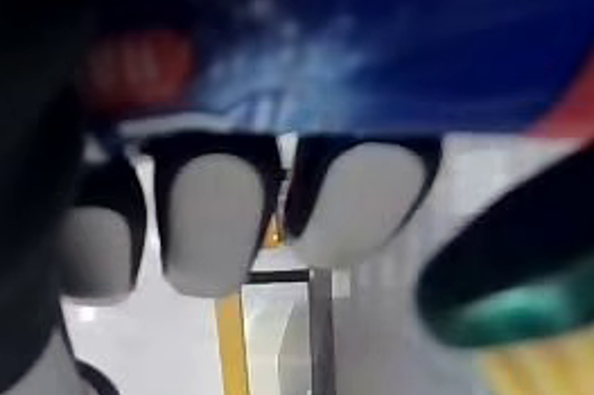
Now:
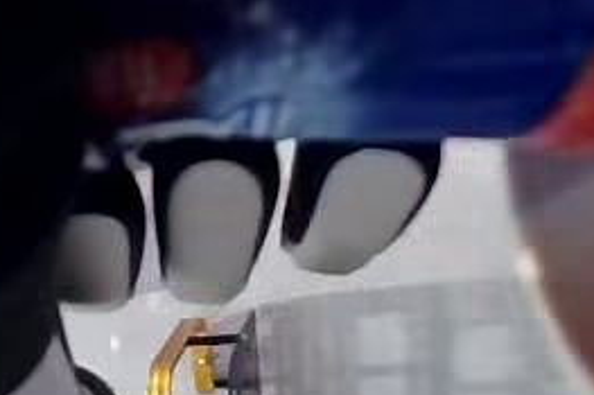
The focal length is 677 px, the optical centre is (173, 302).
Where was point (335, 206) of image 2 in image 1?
on the gripper
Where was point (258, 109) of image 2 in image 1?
on the gripper
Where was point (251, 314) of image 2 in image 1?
hidden
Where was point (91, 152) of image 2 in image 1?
on the gripper
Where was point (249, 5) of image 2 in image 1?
on the gripper
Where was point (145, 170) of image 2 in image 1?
on the gripper
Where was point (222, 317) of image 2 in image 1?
hidden
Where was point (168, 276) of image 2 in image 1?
on the gripper
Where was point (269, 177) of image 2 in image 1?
on the gripper
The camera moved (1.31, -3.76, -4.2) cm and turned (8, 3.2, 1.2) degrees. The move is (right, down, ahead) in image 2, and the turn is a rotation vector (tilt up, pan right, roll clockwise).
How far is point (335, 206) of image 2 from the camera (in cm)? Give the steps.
Same point in image 1: it moves with the camera, so can't triangulate
Depth ≈ 11.8 cm
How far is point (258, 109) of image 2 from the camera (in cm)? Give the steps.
Same point in image 1: it moves with the camera, so can't triangulate
Depth ≈ 8.8 cm
